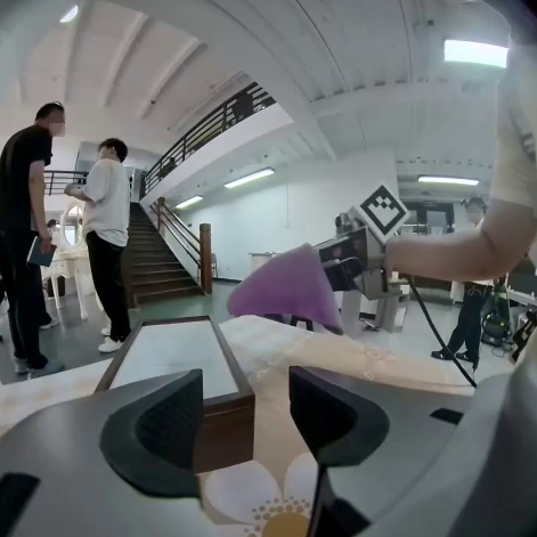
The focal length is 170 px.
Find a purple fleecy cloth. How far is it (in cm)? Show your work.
Location: (292, 284)
Opposite edges: (284, 313), (294, 249)
Span in the image = √((294 − 284)² + (313 − 249)²) = 65 px
Physical span ≈ 9.4 cm
Distance from the camera = focal length × physical span ÷ span in the image = 170 × 9.4 ÷ 65 = 24.6 cm
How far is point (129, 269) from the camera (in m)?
2.055
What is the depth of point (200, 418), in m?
0.078
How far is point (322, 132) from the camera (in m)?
1.738
